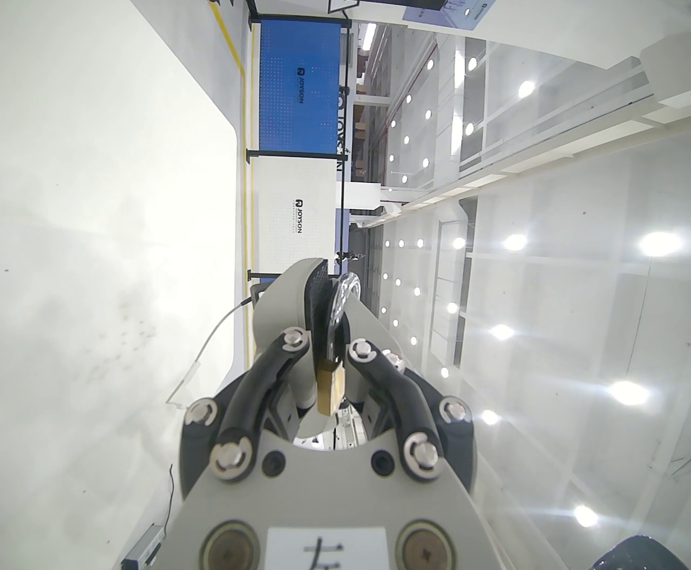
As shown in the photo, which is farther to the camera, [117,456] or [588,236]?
[588,236]

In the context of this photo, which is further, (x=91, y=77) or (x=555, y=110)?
(x=555, y=110)

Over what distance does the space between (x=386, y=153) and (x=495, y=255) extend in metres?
4.78

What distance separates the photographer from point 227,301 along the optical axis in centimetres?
60.7

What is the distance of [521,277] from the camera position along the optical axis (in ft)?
17.47

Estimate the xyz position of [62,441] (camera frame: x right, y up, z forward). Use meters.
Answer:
(-0.230, -0.132, 0.194)

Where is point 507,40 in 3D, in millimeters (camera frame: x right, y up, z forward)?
(2150, 3067, 2936)

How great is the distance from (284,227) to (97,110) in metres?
3.15

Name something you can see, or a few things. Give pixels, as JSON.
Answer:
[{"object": "padlock", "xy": [329, 391]}]

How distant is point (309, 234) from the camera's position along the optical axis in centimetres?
329.5

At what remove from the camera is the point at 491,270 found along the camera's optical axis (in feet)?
19.43

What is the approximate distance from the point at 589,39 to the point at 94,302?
4.95 metres

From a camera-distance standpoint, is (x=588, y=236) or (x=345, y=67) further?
(x=588, y=236)

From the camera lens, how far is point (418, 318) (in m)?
8.17

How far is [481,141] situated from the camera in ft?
18.17

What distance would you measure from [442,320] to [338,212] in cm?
537.5

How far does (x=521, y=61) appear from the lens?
4470 millimetres

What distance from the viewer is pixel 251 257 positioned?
10.950 feet
